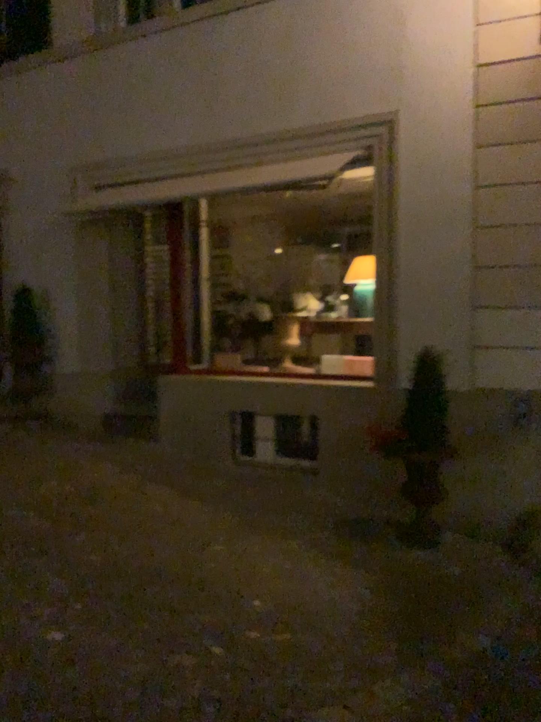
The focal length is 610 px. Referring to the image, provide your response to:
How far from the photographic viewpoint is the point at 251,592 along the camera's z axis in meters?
3.61

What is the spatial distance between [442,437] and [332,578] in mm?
1375

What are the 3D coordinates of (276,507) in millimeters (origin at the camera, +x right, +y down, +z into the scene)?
(56, 1265, 4984)

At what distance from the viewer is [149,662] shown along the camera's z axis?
9.51 ft

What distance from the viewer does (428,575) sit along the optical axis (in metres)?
4.15

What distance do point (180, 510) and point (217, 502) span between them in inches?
14.2

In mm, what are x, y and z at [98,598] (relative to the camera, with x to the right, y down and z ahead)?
(-957, 1371, 3410)

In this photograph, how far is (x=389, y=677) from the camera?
2.98 meters

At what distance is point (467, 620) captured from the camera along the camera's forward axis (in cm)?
362

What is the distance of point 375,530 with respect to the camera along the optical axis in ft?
15.6

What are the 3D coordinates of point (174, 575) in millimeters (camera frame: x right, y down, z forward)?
(-580, 1360, 3725)

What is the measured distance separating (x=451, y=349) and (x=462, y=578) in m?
1.68

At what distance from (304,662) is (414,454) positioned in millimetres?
1956

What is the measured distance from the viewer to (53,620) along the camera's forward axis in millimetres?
3156

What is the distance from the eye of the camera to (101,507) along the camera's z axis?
185 inches

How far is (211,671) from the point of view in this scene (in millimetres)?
2885
